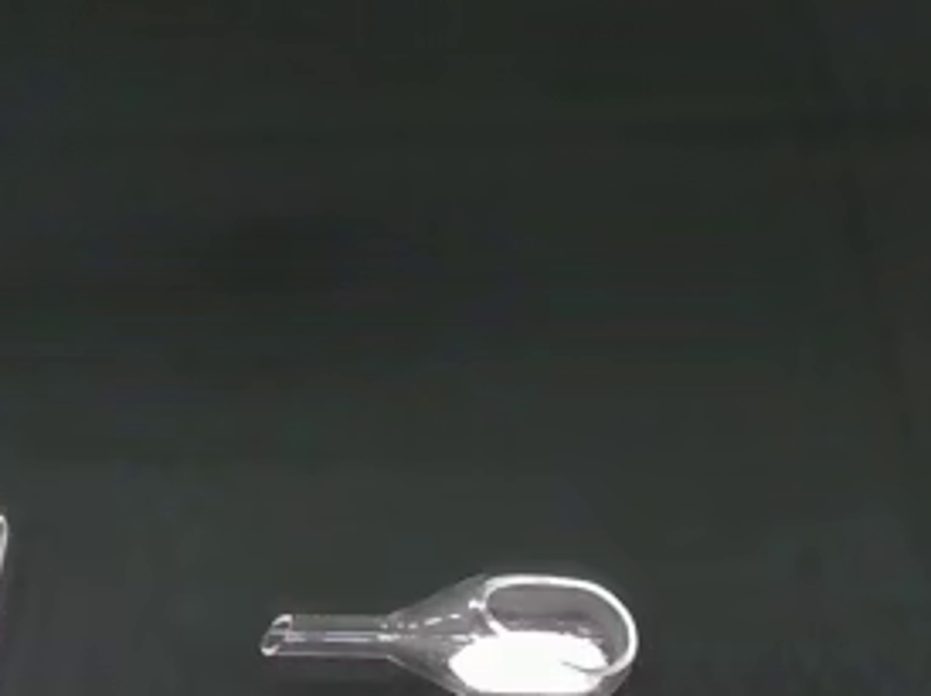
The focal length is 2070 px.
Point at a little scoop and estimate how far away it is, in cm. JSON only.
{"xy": [524, 643], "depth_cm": 59.6}
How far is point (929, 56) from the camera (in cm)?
83.9
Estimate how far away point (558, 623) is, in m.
0.601
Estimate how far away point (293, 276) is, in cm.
72.7
